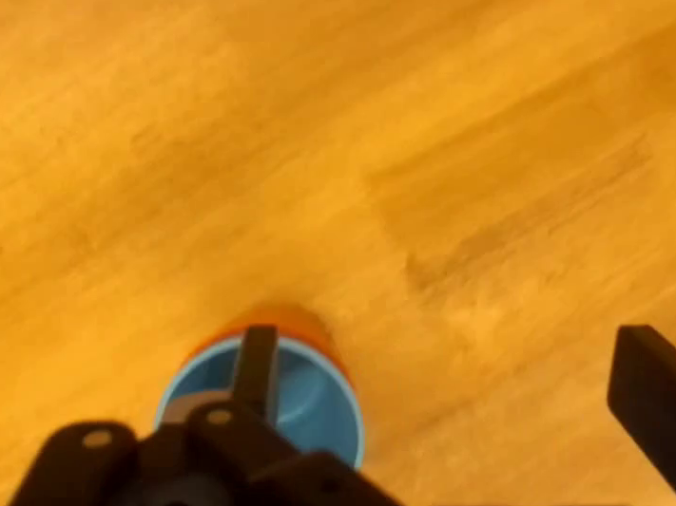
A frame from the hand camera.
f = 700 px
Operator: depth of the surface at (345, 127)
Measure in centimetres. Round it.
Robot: 34
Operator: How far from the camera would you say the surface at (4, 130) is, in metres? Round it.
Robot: 0.34
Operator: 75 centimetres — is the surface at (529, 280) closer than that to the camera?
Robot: yes
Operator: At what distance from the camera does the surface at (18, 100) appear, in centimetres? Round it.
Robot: 33
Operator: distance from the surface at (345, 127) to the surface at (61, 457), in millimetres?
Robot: 257
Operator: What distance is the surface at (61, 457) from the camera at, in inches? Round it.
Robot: 4
